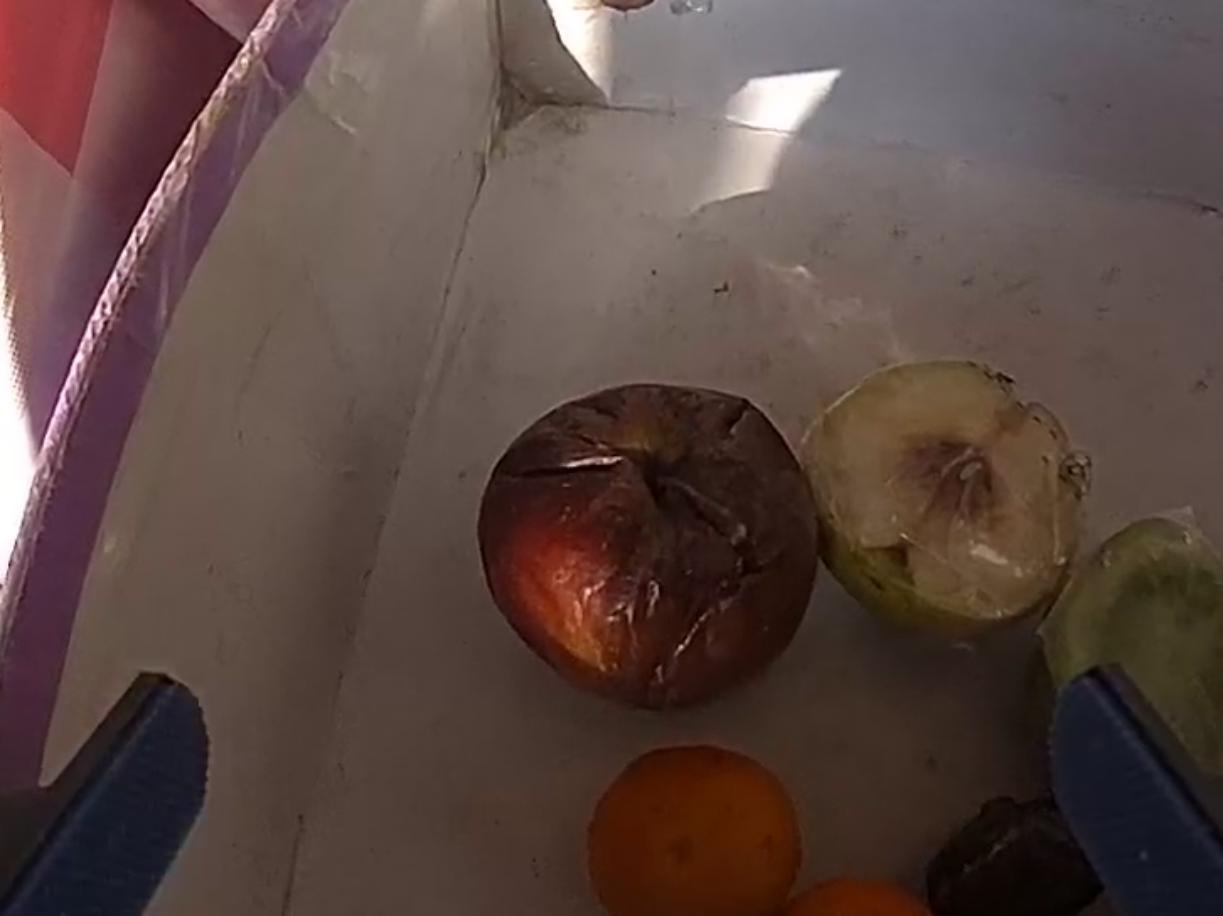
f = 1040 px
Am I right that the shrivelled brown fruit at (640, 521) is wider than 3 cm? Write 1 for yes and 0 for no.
1
